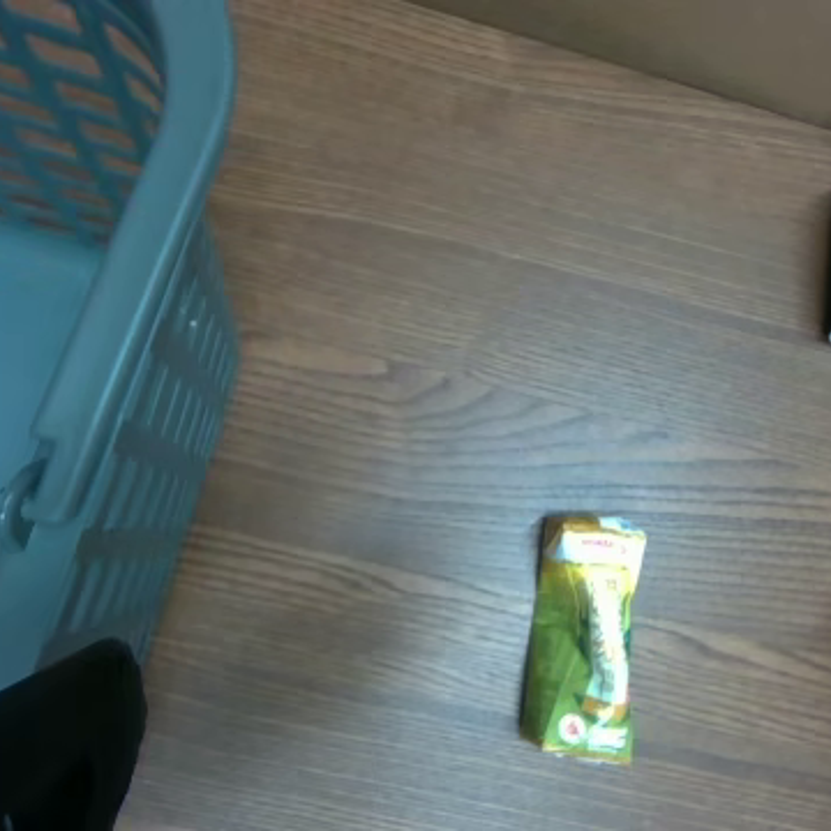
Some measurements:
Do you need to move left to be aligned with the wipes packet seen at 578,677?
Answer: No.
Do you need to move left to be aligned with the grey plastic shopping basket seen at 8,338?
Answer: Yes.
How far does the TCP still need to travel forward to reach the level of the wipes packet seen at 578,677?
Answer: Roughly 242 millimeters.
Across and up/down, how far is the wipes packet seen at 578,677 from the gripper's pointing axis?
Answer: Right by 32 millimeters, down by 243 millimeters.
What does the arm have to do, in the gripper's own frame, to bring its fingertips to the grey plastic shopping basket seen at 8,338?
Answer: Left by 293 millimeters, down by 74 millimeters, forward by 329 millimeters.
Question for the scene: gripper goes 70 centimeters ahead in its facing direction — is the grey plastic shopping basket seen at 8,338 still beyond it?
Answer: No.
